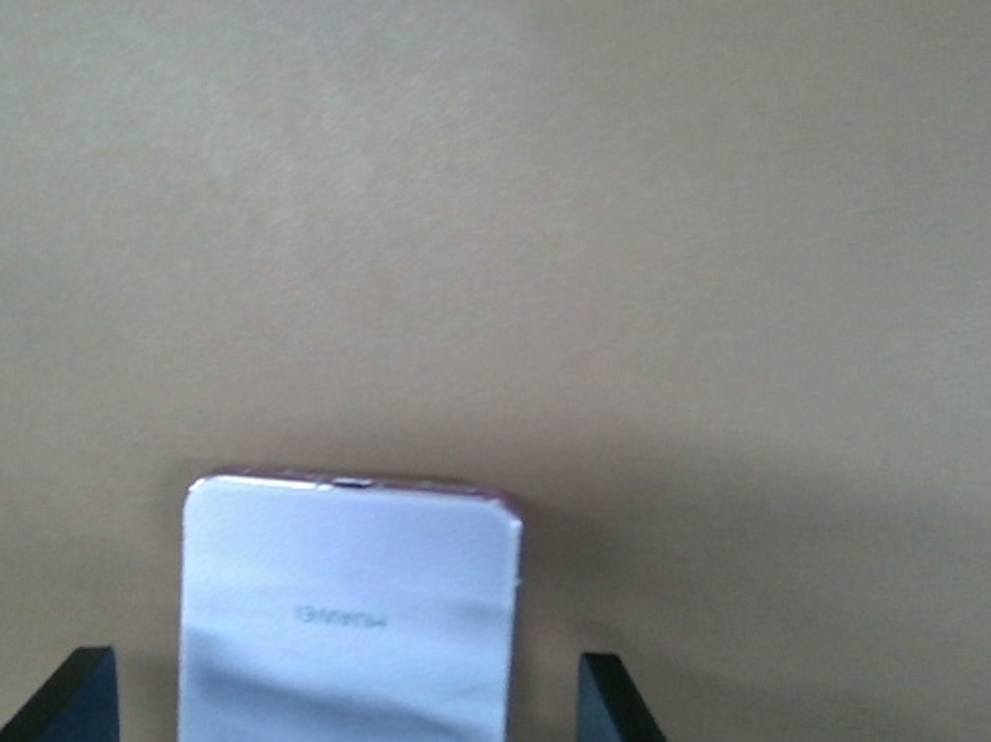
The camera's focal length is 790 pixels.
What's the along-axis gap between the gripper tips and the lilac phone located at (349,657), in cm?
0.7 cm.
